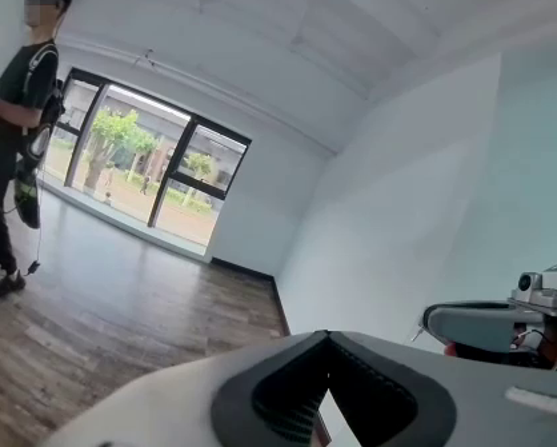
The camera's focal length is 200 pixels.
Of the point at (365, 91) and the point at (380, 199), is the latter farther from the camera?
No.
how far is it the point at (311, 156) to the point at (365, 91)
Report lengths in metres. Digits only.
1.27
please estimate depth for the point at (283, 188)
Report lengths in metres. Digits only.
2.67
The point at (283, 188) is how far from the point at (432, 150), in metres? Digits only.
1.94
